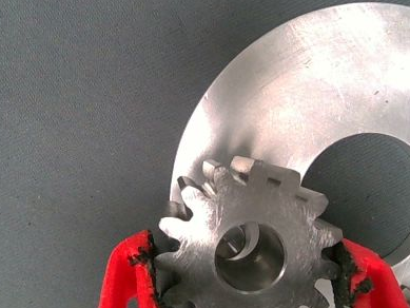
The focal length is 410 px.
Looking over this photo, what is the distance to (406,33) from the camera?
0.134 metres

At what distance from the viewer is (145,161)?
13.8 centimetres

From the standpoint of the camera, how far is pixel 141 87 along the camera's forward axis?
0.444ft

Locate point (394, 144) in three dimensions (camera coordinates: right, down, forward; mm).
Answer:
(67, -4, 144)

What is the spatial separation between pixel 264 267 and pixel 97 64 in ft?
0.272

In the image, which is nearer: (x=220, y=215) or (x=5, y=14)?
(x=220, y=215)

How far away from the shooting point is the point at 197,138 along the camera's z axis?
0.433ft

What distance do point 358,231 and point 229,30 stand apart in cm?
8.4

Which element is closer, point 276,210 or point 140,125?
point 276,210

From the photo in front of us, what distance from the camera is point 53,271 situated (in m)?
0.140

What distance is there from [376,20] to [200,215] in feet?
0.301

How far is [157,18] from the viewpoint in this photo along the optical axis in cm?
13.3

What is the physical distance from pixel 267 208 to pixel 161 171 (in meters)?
0.059

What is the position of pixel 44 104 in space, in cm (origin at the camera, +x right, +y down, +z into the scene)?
(-5.2, -1.6, 13.3)

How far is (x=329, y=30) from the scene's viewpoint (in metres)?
0.131

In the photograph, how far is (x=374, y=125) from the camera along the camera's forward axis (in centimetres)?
13.7

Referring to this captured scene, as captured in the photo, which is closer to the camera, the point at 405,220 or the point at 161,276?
the point at 161,276

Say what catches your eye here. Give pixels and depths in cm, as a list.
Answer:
- small silvery-grey spur gear [248,256]: 9.9 cm
